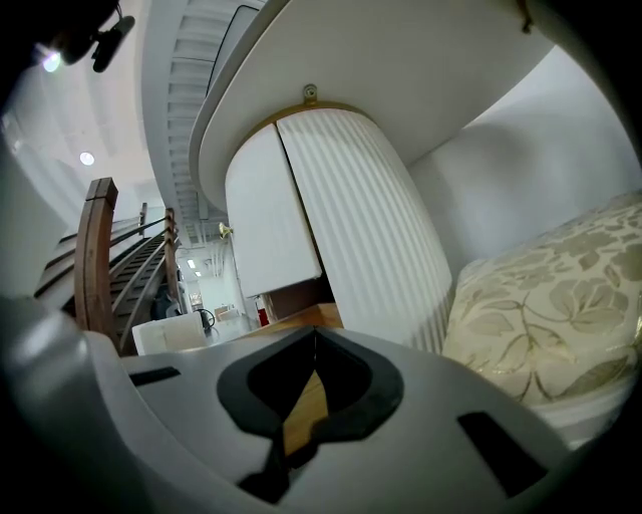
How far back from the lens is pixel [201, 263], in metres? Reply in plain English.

In this image, the depth of pixel [201, 263] is roughly 3.264 metres.

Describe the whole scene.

A wide, distorted view from a gripper shows a bright indoor space with a white cabinet in the middle, which has a plain panel and a ribbed one. On the right is a padded, fabric-covered surface against a pale wall. On the left, a staircase with brown wooden posts stands in a larger area with ceiling lights.

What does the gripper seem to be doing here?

It seems to be facing a white cabinet next to a bed or cushioned seat, perhaps to open or close it, though the exact task isn't clear.

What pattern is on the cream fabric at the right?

Leaves and flowers in a muted beige-green

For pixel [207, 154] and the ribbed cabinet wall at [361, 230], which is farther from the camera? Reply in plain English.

Of pixel [207, 154] and the ribbed cabinet wall at [361, 230], the more remote from the camera is pixel [207, 154].

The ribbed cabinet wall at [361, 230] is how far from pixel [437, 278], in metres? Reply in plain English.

As the crow flies, pixel [437, 278] to the ribbed cabinet wall at [361, 230] is 0.113 metres.

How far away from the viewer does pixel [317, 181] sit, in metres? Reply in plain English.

Pixel [317, 181] lies at roughly 0.156 metres from the camera.

